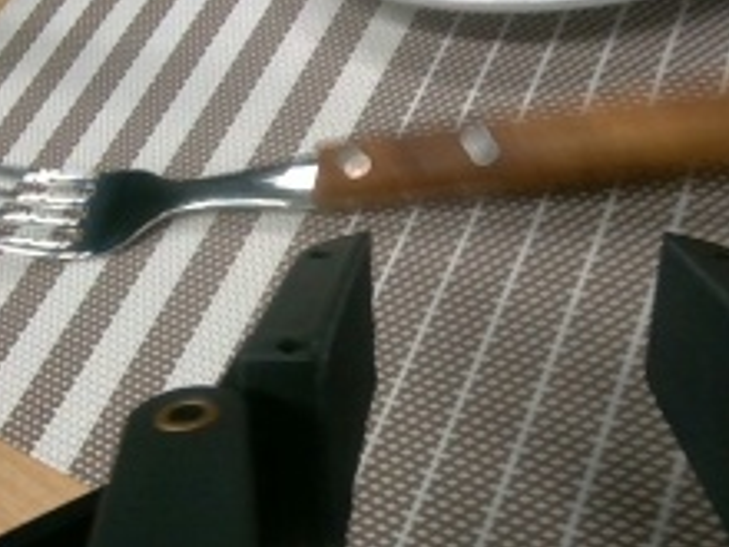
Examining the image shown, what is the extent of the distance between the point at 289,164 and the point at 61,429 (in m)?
0.075

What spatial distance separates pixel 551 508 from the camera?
116 millimetres

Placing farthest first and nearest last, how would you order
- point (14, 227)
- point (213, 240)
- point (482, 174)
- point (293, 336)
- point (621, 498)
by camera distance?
point (14, 227) > point (213, 240) > point (482, 174) > point (621, 498) > point (293, 336)

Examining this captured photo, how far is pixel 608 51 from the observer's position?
0.151m

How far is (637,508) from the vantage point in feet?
0.363

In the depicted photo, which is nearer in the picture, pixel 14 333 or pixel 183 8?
pixel 14 333

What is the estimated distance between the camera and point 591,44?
153 millimetres

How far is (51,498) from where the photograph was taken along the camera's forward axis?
0.510 ft

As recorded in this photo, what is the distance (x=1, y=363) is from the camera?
0.177 metres

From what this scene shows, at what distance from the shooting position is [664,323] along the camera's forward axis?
0.299 ft

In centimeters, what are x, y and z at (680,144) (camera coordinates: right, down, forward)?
(5.6, -2.3, 12.2)

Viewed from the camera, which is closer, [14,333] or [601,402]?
[601,402]

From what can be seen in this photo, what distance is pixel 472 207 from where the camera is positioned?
0.482 ft

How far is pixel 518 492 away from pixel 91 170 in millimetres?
139

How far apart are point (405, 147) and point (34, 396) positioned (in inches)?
3.93

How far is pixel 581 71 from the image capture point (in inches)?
5.96

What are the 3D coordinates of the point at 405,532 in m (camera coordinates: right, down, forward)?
(0.007, 0.044, 0.124)

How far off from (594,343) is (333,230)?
0.062m

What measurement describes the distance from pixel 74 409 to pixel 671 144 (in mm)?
134

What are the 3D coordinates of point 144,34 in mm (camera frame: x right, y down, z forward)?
(-63, -69, 216)

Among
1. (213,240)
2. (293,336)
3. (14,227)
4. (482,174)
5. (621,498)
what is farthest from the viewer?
(14,227)

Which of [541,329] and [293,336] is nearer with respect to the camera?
[293,336]

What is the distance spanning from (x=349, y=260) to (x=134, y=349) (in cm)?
8.6
